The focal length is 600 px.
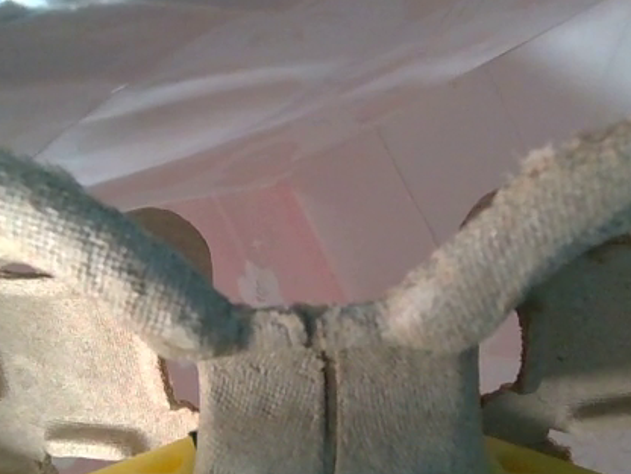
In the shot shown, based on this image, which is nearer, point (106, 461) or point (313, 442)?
point (313, 442)

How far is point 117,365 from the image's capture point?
87 mm

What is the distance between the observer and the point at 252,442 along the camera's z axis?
6.4 centimetres

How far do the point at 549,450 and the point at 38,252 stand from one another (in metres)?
0.075

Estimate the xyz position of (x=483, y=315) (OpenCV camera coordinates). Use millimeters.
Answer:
(17, 8, 61)

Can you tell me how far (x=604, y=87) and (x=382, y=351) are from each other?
26.9 centimetres

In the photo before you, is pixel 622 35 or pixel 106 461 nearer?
pixel 106 461

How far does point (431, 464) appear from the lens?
6.3cm

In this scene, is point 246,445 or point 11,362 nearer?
point 246,445

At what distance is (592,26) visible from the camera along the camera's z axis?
281 millimetres

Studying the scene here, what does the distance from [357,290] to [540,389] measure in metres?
0.265

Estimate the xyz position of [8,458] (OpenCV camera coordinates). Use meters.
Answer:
(-0.054, 0.039, 0.104)

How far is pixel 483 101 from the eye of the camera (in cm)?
30.8

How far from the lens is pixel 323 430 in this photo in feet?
0.209

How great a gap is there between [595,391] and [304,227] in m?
0.284

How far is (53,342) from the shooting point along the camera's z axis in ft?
0.286

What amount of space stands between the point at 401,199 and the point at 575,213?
27.8cm

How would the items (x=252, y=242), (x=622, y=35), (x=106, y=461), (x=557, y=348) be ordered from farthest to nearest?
(x=252, y=242) > (x=622, y=35) > (x=106, y=461) > (x=557, y=348)

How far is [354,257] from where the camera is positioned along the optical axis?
0.350 m

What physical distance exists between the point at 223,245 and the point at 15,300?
0.305 metres

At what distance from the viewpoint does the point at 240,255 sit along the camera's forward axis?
1.258 ft

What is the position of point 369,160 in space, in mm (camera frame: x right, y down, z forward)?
(31, -44, 339)

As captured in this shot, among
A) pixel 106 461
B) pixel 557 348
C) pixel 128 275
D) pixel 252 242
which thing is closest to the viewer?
pixel 128 275
